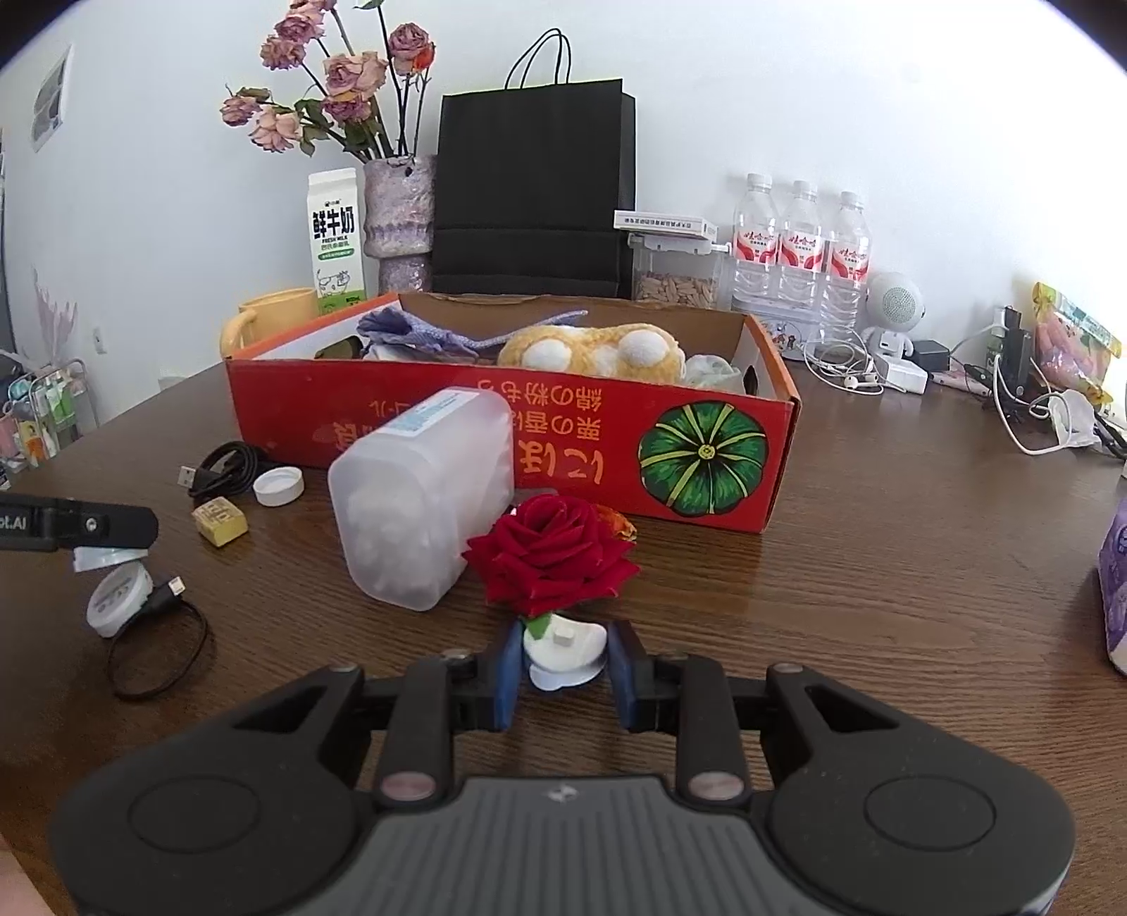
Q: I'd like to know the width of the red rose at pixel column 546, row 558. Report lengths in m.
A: Roughly 0.05 m.
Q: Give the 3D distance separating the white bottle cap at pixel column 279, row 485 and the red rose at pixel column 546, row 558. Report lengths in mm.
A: Roughly 178 mm.
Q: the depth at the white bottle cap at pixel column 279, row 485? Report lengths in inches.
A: Roughly 10 in.
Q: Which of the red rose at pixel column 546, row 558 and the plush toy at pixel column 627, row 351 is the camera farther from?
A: The plush toy.
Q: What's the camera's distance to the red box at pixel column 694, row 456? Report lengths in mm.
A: Roughly 234 mm.
